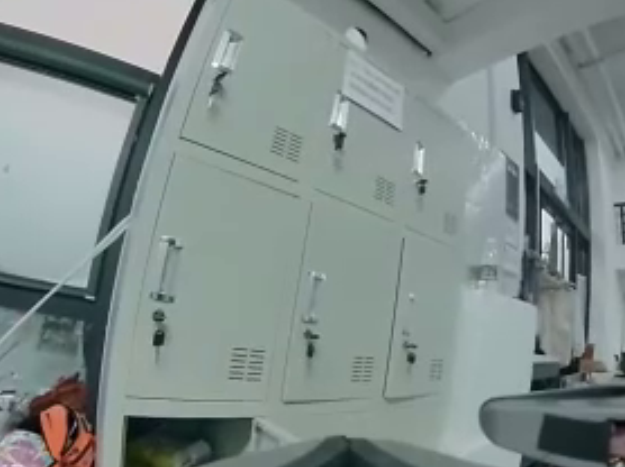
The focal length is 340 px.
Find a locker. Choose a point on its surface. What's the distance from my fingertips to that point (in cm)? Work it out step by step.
Where the fingertips would meet: pixel (368, 428), depth ≈ 11.0 cm
Locker: pixel (228, 236), depth ≈ 60.3 cm
Forward = object depth − fingertip depth = 60.3 − 11.0 = 49.3 cm
Right of the fingertips ≈ -22.1 cm
Down from the fingertips ≈ -11.8 cm
Total distance = √(forward² + right² + down²) = √(49.3² + (-22.1)² + (-11.8)²) = 55.3 cm
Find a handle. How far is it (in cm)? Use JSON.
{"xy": [169, 241], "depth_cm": 53.8}
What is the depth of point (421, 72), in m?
1.74
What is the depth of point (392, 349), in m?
0.86
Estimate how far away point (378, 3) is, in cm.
148.5
